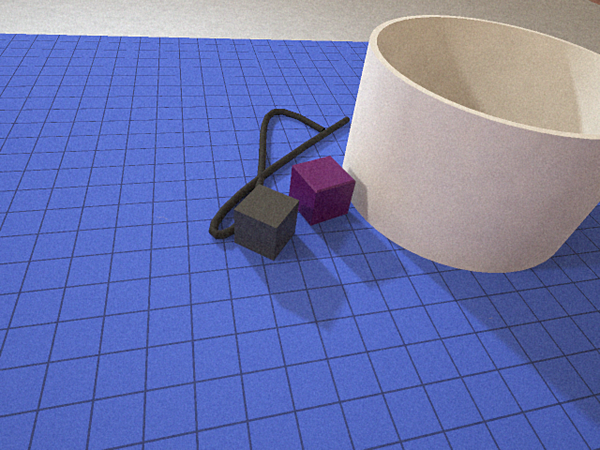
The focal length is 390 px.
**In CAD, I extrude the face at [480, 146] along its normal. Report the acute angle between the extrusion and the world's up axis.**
90°.

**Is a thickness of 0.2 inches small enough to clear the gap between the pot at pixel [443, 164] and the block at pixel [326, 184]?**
Yes.

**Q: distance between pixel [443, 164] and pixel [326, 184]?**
2.9 inches.

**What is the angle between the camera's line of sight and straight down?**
46°.

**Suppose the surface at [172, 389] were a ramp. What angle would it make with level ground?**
0°.

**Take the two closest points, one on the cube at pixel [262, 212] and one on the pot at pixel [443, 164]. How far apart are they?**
2.1 inches.

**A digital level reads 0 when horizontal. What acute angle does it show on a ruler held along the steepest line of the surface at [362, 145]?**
90°.

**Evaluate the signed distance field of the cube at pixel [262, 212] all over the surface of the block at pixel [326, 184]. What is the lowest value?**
0.5 inches.

